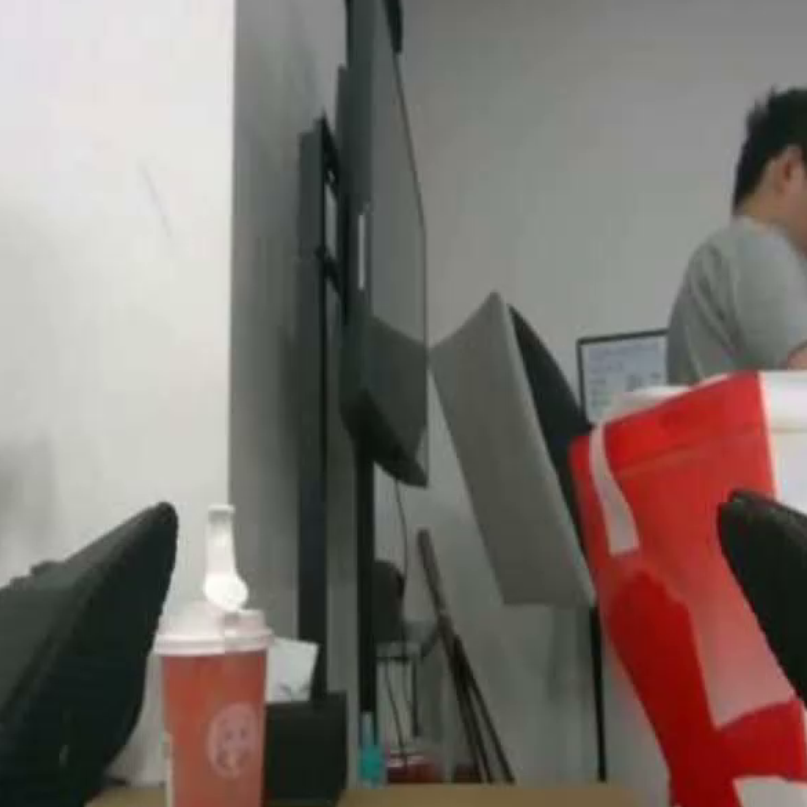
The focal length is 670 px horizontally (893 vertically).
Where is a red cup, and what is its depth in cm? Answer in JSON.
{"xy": [213, 693], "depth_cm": 46.5}
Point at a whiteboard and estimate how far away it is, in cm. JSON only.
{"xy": [622, 362], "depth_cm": 278.2}
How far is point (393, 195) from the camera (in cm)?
123.3
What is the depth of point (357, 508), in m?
1.616
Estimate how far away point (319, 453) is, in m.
1.104
